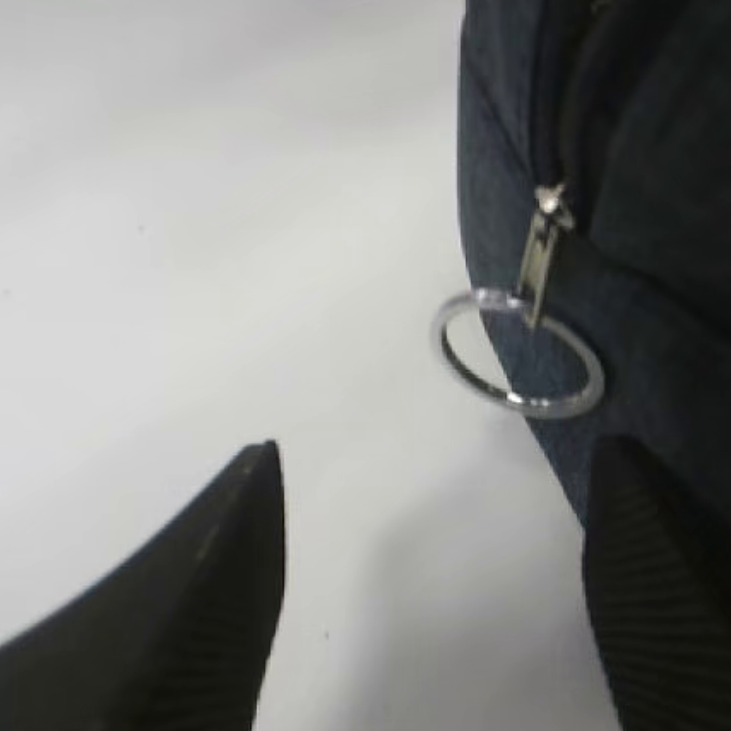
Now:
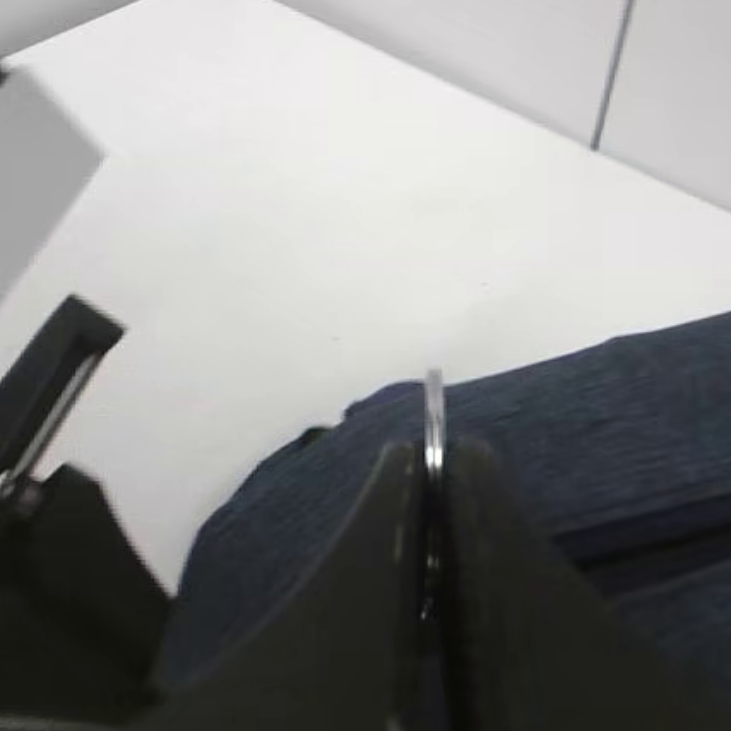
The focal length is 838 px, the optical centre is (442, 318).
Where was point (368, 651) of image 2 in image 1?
on the gripper
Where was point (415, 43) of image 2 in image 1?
out of view
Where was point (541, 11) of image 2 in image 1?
out of view
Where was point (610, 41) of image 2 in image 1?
out of view
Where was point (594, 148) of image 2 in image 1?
out of view
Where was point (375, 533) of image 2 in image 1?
on the gripper
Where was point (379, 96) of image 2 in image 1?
out of view
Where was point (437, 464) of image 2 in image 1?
on the gripper
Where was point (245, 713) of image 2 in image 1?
on the gripper
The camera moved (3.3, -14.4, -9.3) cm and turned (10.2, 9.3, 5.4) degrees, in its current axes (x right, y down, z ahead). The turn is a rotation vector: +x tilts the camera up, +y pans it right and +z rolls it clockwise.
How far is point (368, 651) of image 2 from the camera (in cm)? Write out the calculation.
Same point in image 1: it moves with the camera, so can't triangulate
Depth ≈ 7.0 cm
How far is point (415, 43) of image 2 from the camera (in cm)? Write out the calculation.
Same point in image 1: out of view, so can't triangulate
Depth ≈ 66.9 cm
